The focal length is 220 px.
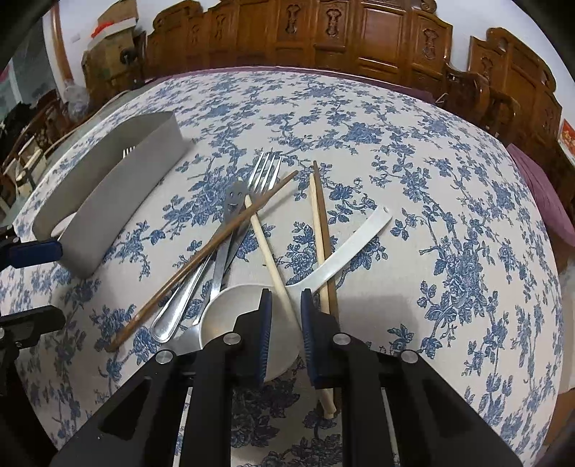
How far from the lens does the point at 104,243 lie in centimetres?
15.6

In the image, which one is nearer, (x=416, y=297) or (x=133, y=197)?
(x=416, y=297)

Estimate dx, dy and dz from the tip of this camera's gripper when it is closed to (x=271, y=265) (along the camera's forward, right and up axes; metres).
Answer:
(0.018, -0.011, 0.021)

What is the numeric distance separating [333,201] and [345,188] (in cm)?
2.1

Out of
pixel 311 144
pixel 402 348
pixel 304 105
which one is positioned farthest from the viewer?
pixel 304 105

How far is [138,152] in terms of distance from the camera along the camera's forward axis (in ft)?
0.550

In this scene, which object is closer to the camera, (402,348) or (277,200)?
(402,348)

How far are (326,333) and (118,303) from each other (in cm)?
16.1

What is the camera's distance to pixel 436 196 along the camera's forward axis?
0.189m

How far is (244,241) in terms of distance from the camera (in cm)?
16.4

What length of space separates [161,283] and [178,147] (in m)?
0.165

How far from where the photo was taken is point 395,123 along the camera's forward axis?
0.277m

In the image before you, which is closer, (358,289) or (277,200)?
(358,289)

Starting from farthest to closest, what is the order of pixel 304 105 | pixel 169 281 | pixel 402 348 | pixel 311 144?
pixel 304 105 > pixel 311 144 > pixel 169 281 > pixel 402 348

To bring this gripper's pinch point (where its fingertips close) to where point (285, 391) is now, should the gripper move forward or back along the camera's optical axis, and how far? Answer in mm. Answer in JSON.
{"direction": "back", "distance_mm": 22}

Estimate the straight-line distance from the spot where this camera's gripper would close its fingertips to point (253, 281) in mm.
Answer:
31

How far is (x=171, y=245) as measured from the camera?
16.4 centimetres

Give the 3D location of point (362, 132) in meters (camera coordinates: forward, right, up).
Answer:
(0.254, 0.101, 0.146)

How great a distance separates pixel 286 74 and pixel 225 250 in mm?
500

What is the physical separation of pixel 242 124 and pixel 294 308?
257mm

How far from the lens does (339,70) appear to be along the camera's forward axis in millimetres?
833

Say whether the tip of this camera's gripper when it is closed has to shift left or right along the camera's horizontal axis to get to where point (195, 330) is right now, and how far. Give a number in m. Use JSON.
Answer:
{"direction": "left", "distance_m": 0.060}

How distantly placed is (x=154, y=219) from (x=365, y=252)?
18.6cm

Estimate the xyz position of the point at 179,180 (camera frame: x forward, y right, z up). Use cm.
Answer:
(20.9, -11.4, 6.6)

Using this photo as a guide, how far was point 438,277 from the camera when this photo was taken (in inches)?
5.57

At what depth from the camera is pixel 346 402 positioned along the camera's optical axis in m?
0.050

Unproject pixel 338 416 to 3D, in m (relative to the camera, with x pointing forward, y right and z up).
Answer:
(0.096, 0.030, -0.100)
